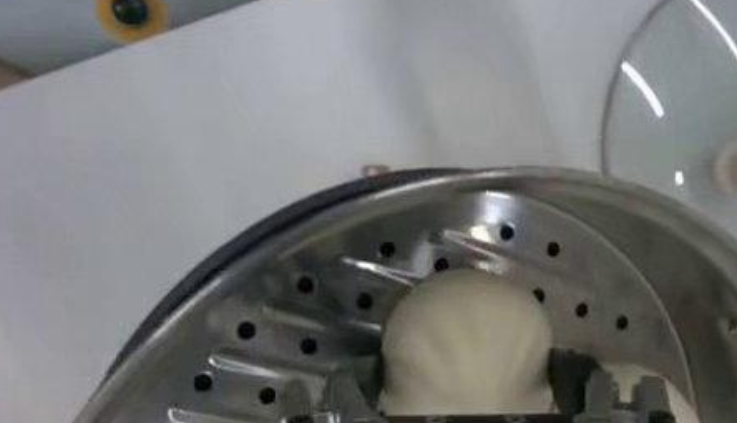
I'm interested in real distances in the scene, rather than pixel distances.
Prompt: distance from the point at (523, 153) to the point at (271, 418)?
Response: Around 26.9 centimeters

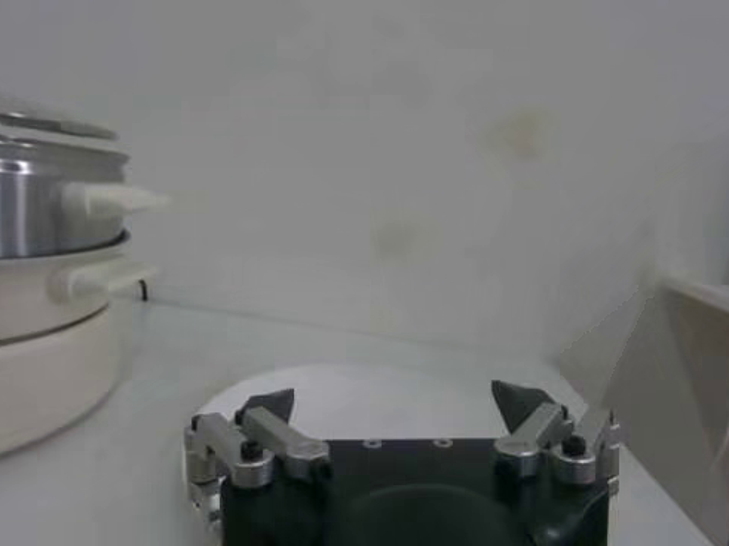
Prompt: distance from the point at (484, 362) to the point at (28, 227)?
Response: Around 55.4 centimeters

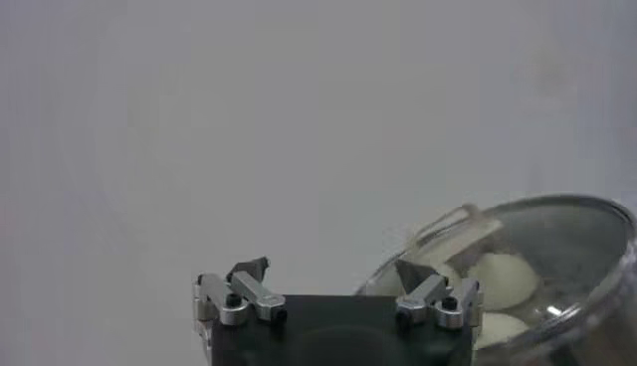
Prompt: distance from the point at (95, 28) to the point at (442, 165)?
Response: Around 77.3 centimeters

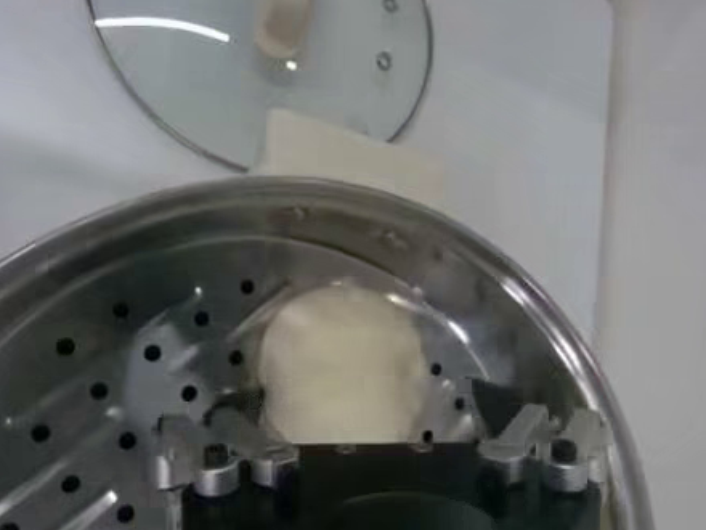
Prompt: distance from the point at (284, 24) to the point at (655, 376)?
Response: Around 42.0 centimeters

